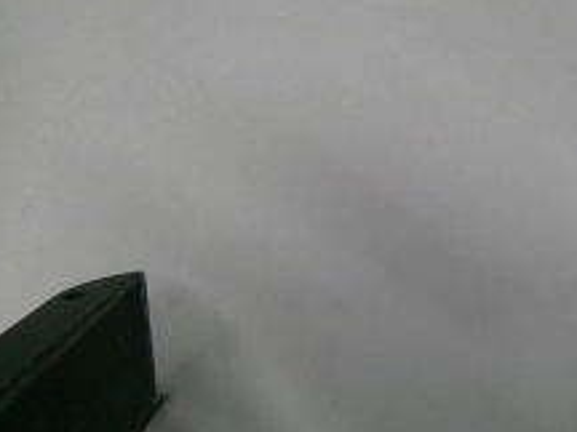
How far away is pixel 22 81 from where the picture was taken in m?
0.126

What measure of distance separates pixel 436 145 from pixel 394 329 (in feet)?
0.146

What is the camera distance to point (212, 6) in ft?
0.472

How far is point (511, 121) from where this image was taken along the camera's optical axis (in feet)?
0.380

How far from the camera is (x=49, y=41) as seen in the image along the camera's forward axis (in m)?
0.143

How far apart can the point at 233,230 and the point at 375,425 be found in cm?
3.9

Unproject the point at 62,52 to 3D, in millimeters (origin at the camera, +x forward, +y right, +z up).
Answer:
(136, -48, 35)

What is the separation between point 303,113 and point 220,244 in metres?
0.040

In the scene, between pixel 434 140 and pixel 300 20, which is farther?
pixel 300 20

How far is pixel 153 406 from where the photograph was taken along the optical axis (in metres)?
0.085

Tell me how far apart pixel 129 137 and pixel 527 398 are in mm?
82

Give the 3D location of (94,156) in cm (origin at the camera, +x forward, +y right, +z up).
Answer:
(11.1, -3.4, 1.1)

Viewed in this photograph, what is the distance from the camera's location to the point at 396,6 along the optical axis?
136 mm

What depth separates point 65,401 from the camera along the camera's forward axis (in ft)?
0.215

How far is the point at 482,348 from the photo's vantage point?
0.083 m

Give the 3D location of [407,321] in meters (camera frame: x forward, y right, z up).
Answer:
(0.087, 0.018, -0.016)

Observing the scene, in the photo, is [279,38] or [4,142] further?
[279,38]

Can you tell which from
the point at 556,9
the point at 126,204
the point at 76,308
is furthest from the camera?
the point at 556,9

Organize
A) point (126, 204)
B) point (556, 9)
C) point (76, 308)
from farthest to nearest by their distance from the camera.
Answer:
point (556, 9) → point (126, 204) → point (76, 308)

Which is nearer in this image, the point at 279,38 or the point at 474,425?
the point at 474,425

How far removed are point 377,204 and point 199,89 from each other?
48 millimetres

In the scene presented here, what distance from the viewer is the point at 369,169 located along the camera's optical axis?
0.115 meters

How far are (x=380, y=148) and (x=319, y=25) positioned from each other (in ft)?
0.123
